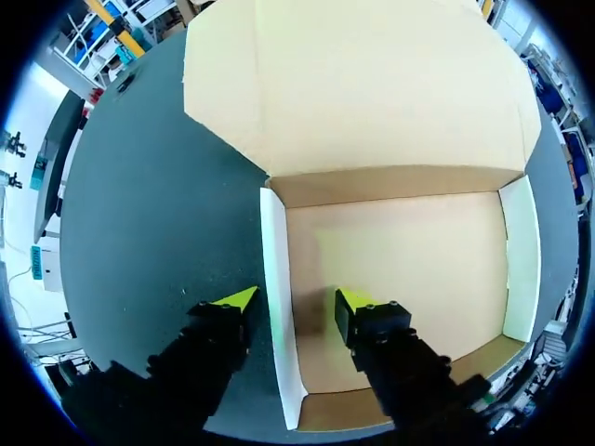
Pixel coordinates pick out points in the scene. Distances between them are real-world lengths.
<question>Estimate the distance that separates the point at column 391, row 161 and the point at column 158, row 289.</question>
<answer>7.2 in</answer>
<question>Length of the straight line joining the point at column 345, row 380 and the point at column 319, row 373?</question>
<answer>0.8 in</answer>
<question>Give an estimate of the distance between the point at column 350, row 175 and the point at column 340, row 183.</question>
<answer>0.3 in</answer>
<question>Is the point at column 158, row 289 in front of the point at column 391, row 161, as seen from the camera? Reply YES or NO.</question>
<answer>NO</answer>
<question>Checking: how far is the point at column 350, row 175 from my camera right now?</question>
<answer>3.3 in</answer>
